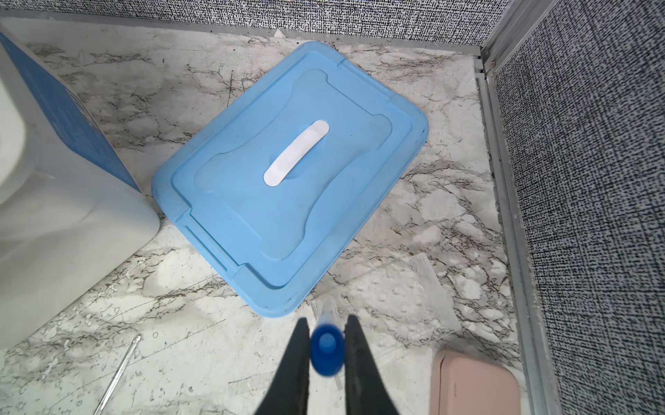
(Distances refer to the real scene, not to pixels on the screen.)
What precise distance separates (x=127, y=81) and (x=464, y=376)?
56.3 cm

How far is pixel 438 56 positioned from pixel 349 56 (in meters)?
0.147

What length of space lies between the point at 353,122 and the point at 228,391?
32.8 cm

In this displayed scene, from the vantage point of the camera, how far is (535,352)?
11.57 inches

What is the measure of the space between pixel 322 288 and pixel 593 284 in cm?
29.7

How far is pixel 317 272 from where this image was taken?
259 mm

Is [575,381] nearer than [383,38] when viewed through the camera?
Yes

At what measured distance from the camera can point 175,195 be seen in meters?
0.283

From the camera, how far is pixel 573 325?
27.0cm

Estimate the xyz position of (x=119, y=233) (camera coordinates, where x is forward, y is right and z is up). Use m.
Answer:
(0.229, -0.200, -0.032)

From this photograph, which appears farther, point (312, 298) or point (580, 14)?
point (580, 14)

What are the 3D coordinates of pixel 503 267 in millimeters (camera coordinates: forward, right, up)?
(280, 218, -77)

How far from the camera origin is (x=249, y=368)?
0.798 ft

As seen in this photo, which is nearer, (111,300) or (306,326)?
(306,326)

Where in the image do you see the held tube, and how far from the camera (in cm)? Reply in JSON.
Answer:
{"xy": [326, 345], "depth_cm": 8.4}

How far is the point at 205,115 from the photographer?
341 mm

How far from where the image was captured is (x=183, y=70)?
368mm

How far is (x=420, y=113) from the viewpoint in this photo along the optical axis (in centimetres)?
32.5
